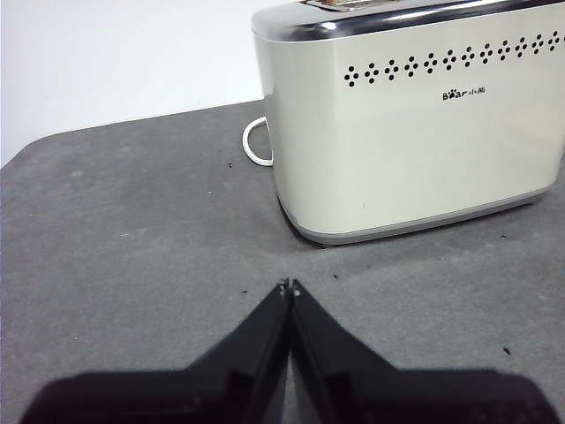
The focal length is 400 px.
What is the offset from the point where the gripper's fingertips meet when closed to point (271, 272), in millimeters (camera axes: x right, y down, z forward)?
(-15, 23, 199)

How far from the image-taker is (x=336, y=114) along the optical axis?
27.2 centimetres

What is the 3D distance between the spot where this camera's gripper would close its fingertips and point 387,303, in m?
0.175

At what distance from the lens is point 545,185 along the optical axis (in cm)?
34.5

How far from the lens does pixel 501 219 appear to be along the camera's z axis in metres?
0.356

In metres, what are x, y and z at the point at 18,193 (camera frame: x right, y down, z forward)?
(-0.352, -0.024, 0.525)

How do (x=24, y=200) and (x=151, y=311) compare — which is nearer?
(x=151, y=311)

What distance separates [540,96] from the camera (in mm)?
293

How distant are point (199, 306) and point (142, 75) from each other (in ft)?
1.779

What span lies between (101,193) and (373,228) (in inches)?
13.66

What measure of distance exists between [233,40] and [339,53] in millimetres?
519

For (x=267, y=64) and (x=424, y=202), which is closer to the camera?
(x=267, y=64)

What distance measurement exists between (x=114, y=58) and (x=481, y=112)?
2.027 feet

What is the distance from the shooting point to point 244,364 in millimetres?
80

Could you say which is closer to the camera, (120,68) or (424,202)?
(424,202)

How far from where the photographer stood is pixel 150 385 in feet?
0.180

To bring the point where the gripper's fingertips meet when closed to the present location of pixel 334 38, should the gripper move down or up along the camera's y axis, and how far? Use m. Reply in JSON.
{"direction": "up", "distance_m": 0.134}

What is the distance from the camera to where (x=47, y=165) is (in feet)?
1.964

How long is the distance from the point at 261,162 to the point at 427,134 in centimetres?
26.2

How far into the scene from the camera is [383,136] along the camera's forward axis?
284 mm

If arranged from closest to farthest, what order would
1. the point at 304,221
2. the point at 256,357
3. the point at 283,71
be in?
1. the point at 256,357
2. the point at 283,71
3. the point at 304,221

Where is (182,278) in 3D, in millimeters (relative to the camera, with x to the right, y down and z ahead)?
(-90, 56, 338)

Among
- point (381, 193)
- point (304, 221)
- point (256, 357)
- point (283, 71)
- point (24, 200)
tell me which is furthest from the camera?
point (24, 200)

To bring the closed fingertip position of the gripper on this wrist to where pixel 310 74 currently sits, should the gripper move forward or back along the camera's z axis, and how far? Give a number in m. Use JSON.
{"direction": "forward", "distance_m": 0.129}

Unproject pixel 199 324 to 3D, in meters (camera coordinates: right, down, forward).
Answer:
(-0.066, 0.082, 0.293)

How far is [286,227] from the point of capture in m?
0.385

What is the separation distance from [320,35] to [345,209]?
0.128 meters
